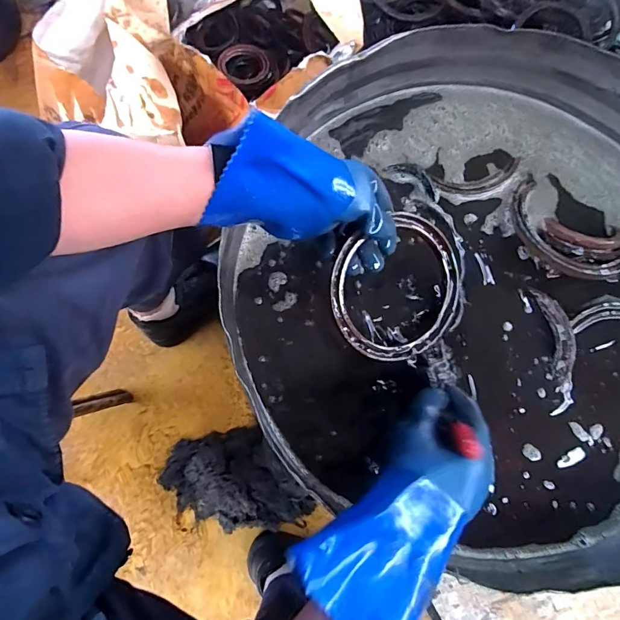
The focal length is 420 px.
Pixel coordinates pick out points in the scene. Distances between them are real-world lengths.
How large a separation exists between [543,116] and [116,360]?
2.456ft

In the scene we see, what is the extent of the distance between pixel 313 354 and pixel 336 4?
0.56 metres

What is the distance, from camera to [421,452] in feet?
1.12

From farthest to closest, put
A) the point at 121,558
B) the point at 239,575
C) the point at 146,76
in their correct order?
the point at 239,575, the point at 146,76, the point at 121,558

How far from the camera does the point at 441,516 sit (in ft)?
1.02

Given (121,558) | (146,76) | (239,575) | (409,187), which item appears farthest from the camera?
(239,575)

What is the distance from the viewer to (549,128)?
0.51 m

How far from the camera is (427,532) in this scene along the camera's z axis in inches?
11.99

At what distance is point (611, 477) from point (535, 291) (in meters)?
0.21

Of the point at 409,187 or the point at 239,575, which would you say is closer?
the point at 409,187

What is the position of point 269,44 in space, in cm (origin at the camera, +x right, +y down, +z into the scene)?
(-7.1, -46.3, 72.7)

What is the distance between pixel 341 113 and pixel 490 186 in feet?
0.65

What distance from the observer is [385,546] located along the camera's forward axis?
0.953 feet

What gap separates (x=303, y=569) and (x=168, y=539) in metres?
0.50

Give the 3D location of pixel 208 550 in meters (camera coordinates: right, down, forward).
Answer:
(-0.166, 0.393, 0.679)

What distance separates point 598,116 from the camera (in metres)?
0.49

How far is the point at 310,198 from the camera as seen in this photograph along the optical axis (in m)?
0.34

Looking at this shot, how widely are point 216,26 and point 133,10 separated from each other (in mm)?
155

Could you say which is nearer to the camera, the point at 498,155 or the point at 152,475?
the point at 498,155

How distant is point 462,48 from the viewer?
45.8 cm

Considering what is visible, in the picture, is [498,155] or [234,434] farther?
[234,434]

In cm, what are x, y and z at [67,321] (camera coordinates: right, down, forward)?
(-21.4, 1.0, 36.9)

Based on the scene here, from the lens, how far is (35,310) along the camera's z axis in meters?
0.35
